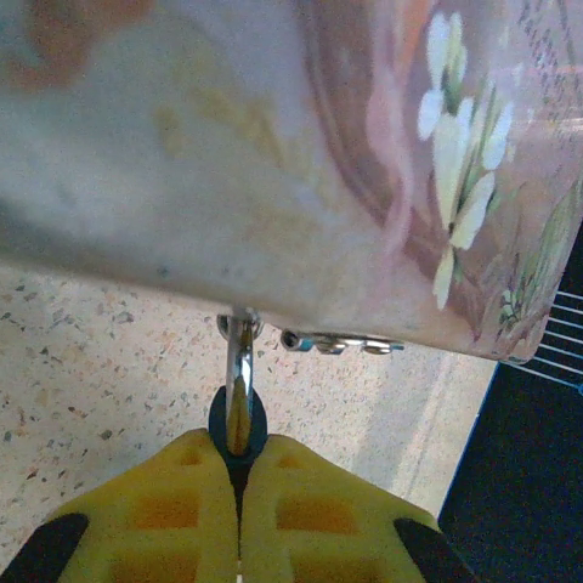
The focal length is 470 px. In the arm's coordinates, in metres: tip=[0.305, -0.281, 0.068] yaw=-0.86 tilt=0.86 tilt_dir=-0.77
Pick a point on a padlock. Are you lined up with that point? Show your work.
Padlock: at (239, 428)
Going straight down, the gripper lands at: (81, 364)
Offset right in the picture: about -0.002 m
Offset up in the picture: about 0.011 m (as if seen from straight overhead; perspective puts the point's pixel below the landing spot)
Picture right, in the arm's axes = (cos(yaw), sin(yaw)) = (cos(-0.86), sin(-0.86)) = (0.652, -0.758)
Picture up, in the arm's axes = (-sin(yaw), cos(yaw)) = (0.758, 0.652)
Move = offset right * picture right + offset up * picture up = -0.002 * (0.652, -0.758) + 0.011 * (0.758, 0.652) = (0.007, 0.009) m
Goal = tip + move = (0.305, -0.281) + (0.007, 0.009) = (0.312, -0.272) m
Length of the move = sqrt(0.007^2 + 0.009^2) = 0.011 m
Lined up (within 0.02 m)? 0.011 < 0.02, so yes
